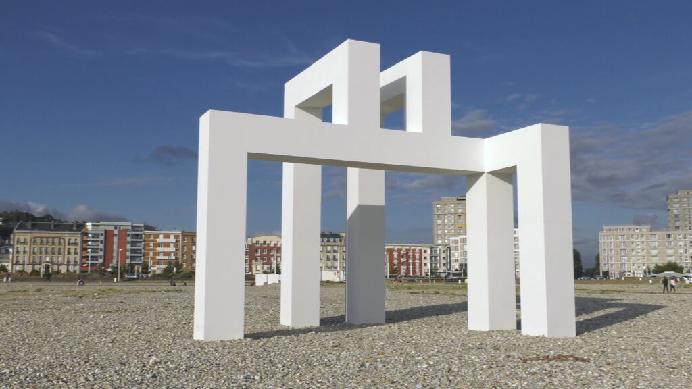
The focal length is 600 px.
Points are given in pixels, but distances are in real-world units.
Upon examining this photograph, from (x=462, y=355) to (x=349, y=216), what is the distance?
270 inches

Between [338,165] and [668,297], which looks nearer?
[338,165]

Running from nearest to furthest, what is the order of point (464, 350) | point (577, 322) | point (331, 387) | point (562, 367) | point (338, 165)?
point (331, 387)
point (562, 367)
point (464, 350)
point (338, 165)
point (577, 322)

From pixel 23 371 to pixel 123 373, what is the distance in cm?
162

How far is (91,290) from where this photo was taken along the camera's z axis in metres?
40.5

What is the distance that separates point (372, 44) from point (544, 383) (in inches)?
369

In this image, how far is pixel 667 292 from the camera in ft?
132

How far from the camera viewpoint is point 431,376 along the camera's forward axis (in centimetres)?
923

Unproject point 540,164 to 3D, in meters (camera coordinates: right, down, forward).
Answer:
(4.44, -0.69, 13.74)

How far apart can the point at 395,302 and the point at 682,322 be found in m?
11.3

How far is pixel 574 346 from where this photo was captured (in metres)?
12.4

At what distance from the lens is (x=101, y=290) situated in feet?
131

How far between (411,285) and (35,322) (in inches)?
1744

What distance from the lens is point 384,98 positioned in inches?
675

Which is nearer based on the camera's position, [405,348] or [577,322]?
[405,348]

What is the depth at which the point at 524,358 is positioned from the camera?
1078 cm

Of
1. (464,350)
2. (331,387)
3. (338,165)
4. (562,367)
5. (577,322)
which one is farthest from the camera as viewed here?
(577,322)

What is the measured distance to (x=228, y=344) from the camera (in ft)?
39.8

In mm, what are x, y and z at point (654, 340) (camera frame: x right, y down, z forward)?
(6927, 3285, 13516)

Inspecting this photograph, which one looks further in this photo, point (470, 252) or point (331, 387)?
point (470, 252)

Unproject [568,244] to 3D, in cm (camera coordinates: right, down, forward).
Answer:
(515, 116, 1391)

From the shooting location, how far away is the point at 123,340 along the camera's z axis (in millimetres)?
13109

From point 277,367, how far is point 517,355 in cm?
446
